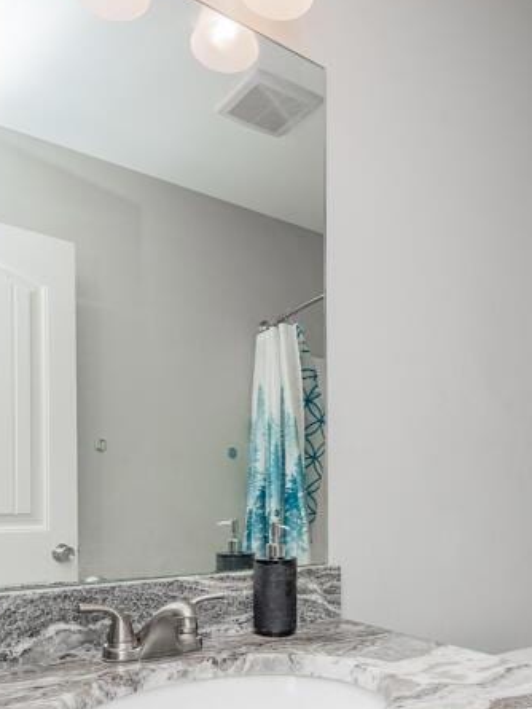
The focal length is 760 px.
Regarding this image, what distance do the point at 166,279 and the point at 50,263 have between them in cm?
20

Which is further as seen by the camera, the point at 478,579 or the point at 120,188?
the point at 478,579

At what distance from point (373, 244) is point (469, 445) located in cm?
52

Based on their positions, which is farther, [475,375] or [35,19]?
[475,375]

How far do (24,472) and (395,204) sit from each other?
3.02 feet

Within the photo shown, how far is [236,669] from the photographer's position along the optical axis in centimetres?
104

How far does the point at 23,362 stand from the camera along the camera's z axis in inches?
42.5

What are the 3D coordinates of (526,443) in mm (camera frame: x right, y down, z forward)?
(653, 224, 1852)

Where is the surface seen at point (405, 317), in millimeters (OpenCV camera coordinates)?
(291, -75, 1565)

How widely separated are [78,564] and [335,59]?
104 centimetres

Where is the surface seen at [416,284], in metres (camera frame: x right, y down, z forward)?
(0.32, -0.15, 1.60)

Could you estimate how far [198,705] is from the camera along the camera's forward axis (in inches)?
39.0

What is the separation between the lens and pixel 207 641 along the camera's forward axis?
3.79ft

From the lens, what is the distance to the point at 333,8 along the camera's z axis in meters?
1.51

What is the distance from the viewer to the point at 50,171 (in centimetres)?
113

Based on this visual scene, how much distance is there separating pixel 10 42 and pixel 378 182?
2.41ft

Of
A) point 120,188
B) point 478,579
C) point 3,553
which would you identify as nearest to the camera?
point 3,553

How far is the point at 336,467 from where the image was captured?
4.63 feet

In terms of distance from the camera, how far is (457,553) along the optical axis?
163cm

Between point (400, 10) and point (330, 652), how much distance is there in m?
1.31

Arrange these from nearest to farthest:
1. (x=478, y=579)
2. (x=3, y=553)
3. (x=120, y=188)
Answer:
(x=3, y=553)
(x=120, y=188)
(x=478, y=579)

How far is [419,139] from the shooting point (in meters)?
1.64

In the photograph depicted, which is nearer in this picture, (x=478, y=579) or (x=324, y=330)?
(x=324, y=330)
